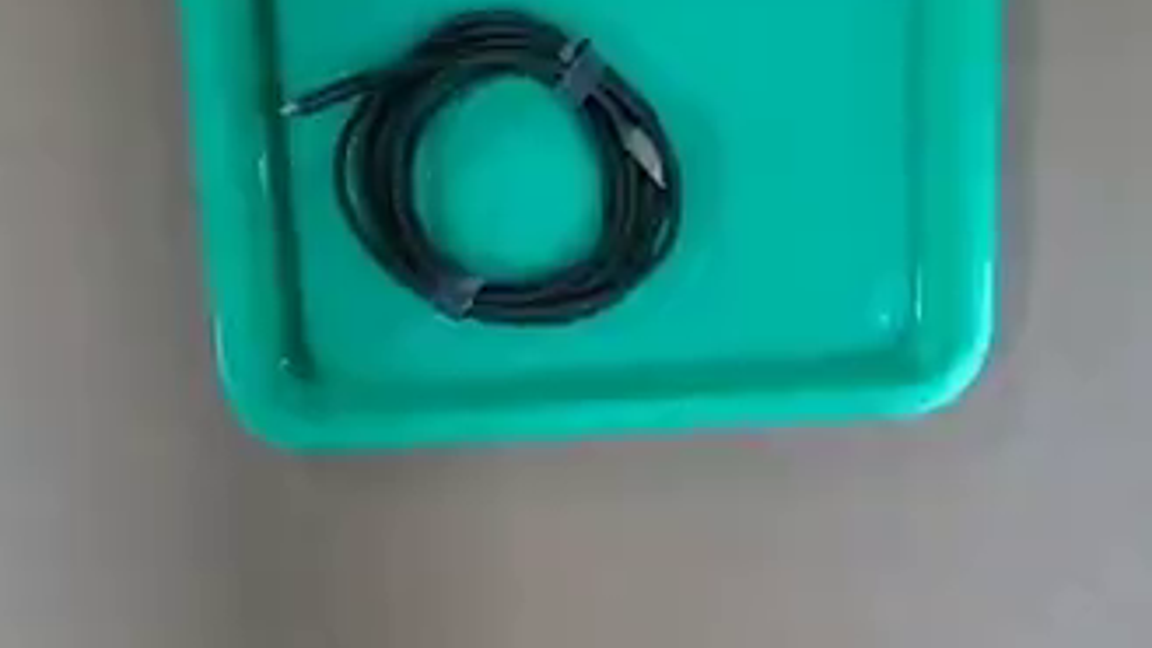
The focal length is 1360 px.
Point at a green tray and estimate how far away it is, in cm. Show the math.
Pixel: (929, 131)
Edge pixels: (190, 125), (1000, 77)
Span in pixels = √((1000 − 190)² + (125 − 77)²) = 811 px
Physical span ≈ 33.8 cm
Distance from the camera = focal length × physical span ÷ span in pixels = 1360 × 33.8 ÷ 811 = 56.7 cm
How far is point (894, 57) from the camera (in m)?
0.579
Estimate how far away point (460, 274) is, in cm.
59.1
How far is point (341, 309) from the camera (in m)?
0.603
